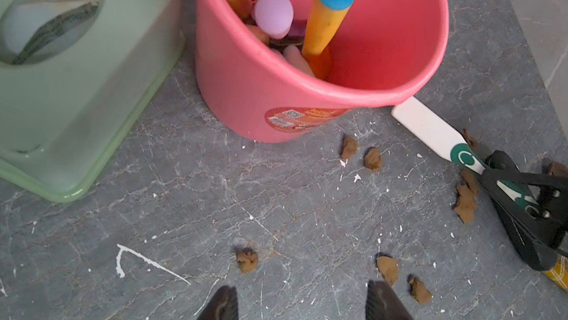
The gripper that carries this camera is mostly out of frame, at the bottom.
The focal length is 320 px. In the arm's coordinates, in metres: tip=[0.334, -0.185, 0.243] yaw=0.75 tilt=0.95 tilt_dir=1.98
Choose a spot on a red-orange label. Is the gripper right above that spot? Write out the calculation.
Red-orange label: pixel (292, 120)
Spot straight below the gripper: (198, 284)
Error right in the picture ≈ 0.045 m
Error up in the picture ≈ 0.115 m
Picture right, in the arm's axes = (cos(yaw), sin(yaw)) = (cos(0.75), sin(0.75)) = (0.732, 0.682)
Picture up, in the arm's axes = (-sin(yaw), cos(yaw)) = (-0.682, 0.732)
Move = error right · picture right + error up · picture up = 0.045 · (0.732, 0.682) + 0.115 · (-0.682, 0.732) = (-0.045, 0.115) m
Goal = tip + move = (0.334, -0.185) + (-0.045, 0.115) = (0.289, -0.070) m
Length of the move = √((-0.045)² + 0.115²) = 0.123 m
Lined up (within 0.02 m)? 0.123 ≥ 0.02, so no
